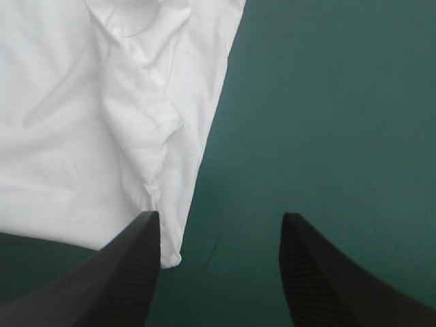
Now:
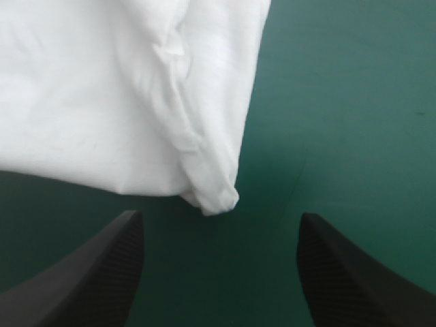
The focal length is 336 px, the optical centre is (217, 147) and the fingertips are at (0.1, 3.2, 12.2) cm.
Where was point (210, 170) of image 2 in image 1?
[166, 243]
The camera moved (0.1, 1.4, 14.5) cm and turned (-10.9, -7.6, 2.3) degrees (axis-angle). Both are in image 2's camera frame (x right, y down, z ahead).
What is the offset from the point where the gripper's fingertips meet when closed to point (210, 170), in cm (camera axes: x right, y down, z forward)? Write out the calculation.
In image 1: (166, 243)
Lens distortion: small
With the camera's turn undone = (166, 243) rotated by (10.9, 7.6, -2.3) degrees = (215, 177)
Disparity in y = 177 − 170 = 7 px, too small to triangulate
Depth ≈ 14.5 cm
Right of the camera = (x − centre x) × depth ÷ focal length = (210 − 217) × 14.5 ÷ 336 = -0.3 cm
Down from the camera = (y − centre y) × depth ÷ focal length = (170 − 147) × 14.5 ÷ 336 = 1.0 cm
Offset = (right, down, depth) − fingertips = (-0.3, 1.0, 14.5) − (0.1, 3.2, 12.2) = (-0.4, -2.2, 2.3) cm
If I closed now, would that point be between the fingertips? no
